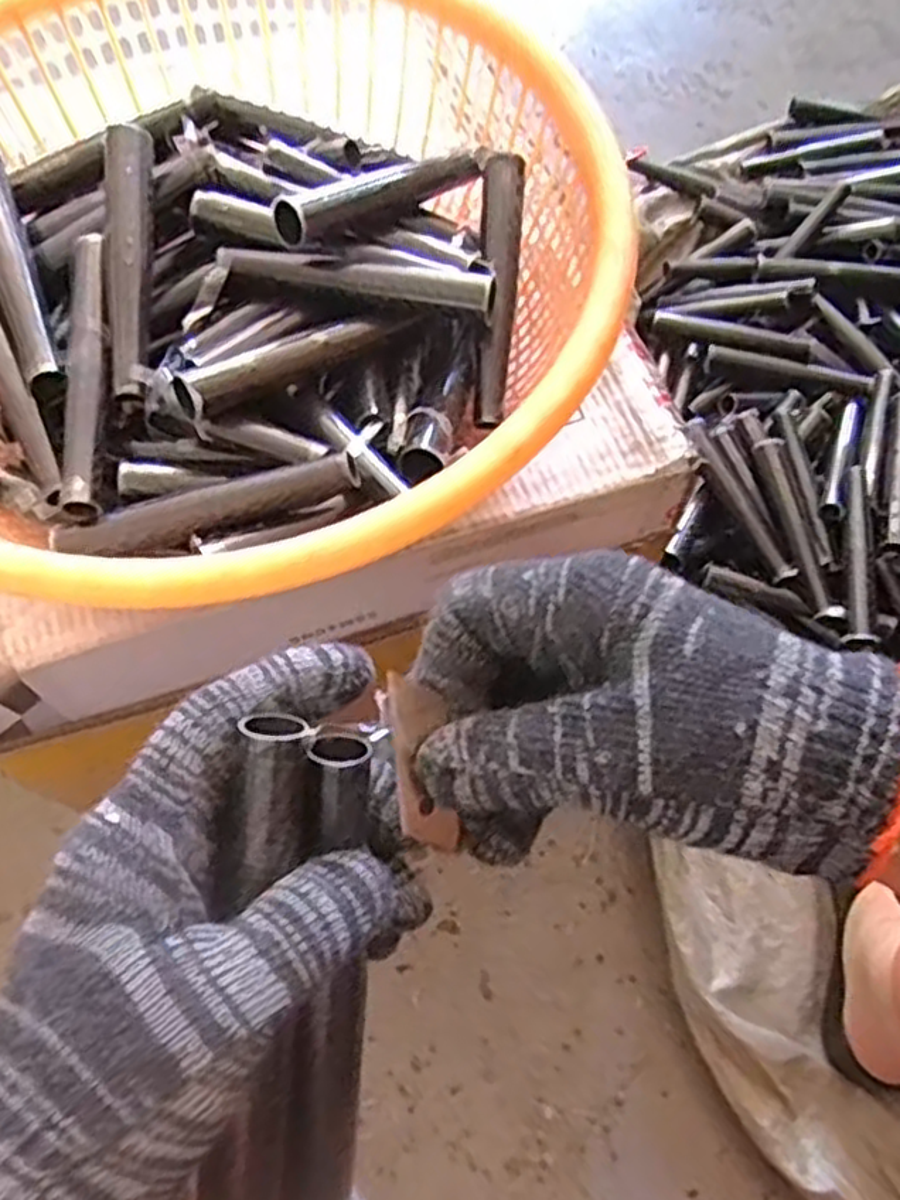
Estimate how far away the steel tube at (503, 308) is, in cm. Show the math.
Endpoints: (503, 152), (494, 426)
True size ~ 14.8 cm
Size in pixels = sqrt((503 - 494)**2 + (426 - 152)**2) = 274 px
Focal length ~ 910 px
Depth = focal length * true size / size in pixels = 910 * 14.8 / 274 = 49.2 cm
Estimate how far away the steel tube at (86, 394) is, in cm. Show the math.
Endpoints: (91, 234), (80, 521)
True size ~ 14.3 cm
Size in pixels = sqrt((91 - 80)**2 + (521 - 234)**2) = 287 px
Depth = focal length * true size / size in pixels = 910 * 14.3 / 287 = 45.3 cm
